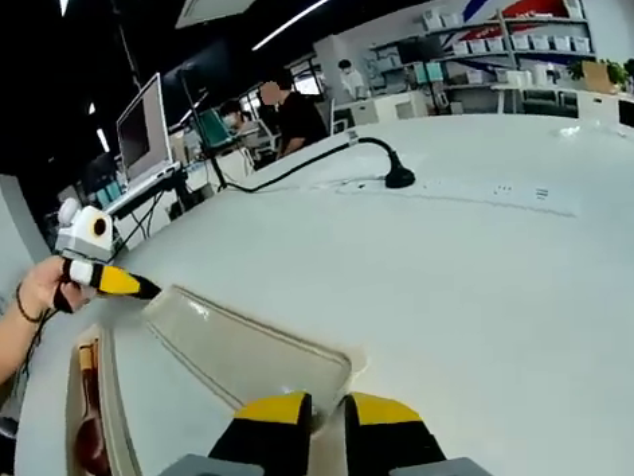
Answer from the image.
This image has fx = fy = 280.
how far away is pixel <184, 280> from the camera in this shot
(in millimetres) 303 mm.
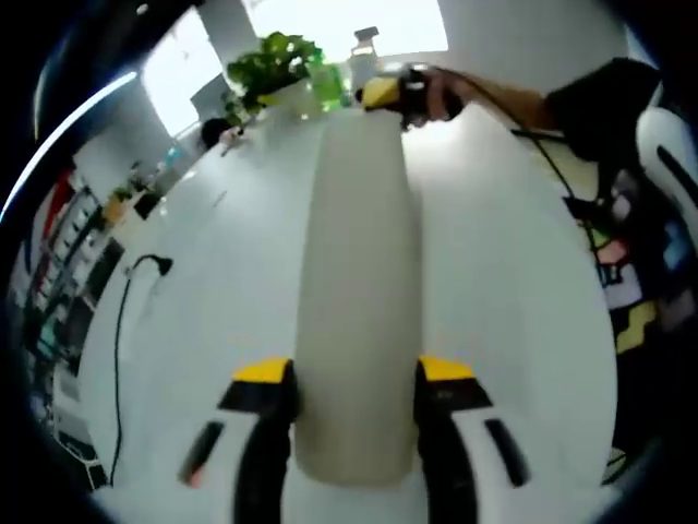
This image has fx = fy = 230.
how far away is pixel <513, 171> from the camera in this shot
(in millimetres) 228 mm.
